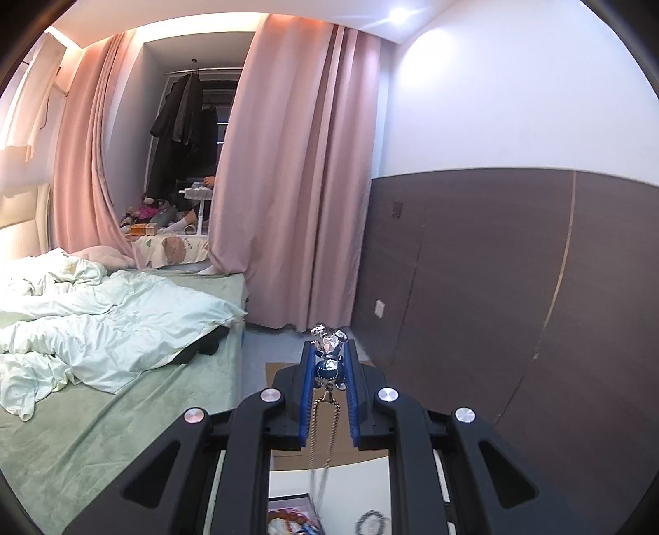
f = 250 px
| lens-to-white table at (350, 485) distance (m) | 0.39 |
| lens-to-surface at (306, 119) distance (m) | 1.38 |
| lens-to-surface at (351, 323) distance (m) | 1.99 |
| lens-to-surface at (268, 324) distance (m) | 1.78 |
| lens-to-surface at (361, 218) distance (m) | 1.74 |
| lens-to-surface at (503, 392) distance (m) | 0.63 |
| proximity winner the surface at (454, 359) vs the surface at (182, 208) | surface at (454, 359) |
| real distance the surface at (306, 119) to the white table at (350, 485) (m) | 1.78 |
